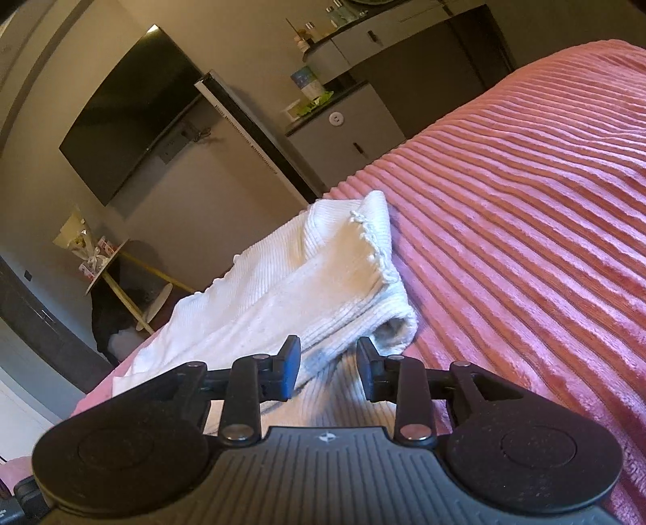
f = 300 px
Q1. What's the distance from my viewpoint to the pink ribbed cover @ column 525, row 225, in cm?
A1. 15.8 cm

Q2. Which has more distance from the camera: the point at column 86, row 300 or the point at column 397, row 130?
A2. The point at column 86, row 300

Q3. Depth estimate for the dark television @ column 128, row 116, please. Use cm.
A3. 118.3 cm

